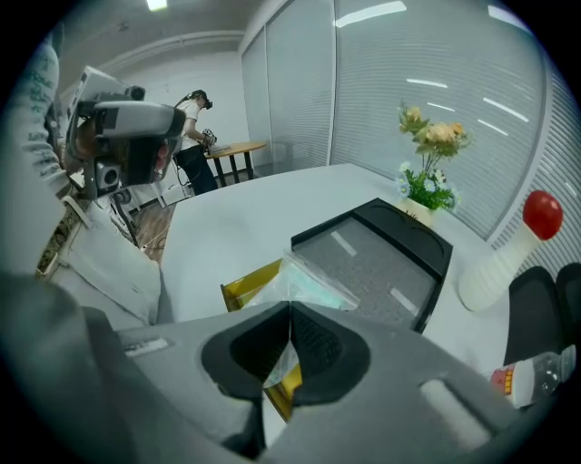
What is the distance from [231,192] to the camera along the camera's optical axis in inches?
20.09

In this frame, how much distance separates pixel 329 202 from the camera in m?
0.438

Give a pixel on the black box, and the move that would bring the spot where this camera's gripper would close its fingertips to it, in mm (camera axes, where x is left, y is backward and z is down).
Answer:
[381, 254], offset (-151, -90, -19)

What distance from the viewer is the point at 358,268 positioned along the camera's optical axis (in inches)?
7.11

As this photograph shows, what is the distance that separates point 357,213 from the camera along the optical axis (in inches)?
10.05

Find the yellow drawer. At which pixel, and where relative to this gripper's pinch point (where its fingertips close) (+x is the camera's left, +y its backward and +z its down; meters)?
[243,286], offset (0.068, -0.093, 0.031)

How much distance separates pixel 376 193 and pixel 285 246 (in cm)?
45.3

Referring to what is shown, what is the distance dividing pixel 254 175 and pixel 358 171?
2582 millimetres

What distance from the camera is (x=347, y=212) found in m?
0.254

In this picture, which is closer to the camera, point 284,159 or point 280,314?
point 280,314

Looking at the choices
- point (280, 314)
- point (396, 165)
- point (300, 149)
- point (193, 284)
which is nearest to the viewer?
point (280, 314)

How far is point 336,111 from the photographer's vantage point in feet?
2.443

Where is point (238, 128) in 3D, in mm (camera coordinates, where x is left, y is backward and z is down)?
(1065, -2232, -2090)

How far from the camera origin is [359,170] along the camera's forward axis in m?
0.723

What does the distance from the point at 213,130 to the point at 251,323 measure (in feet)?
10.586

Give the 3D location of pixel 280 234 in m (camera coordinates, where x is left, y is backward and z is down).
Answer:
(0.026, -0.328, 0.003)

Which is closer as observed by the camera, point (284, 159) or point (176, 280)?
point (176, 280)

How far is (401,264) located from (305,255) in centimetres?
15.5

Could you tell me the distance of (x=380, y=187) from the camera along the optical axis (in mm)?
552

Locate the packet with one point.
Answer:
(312,283)
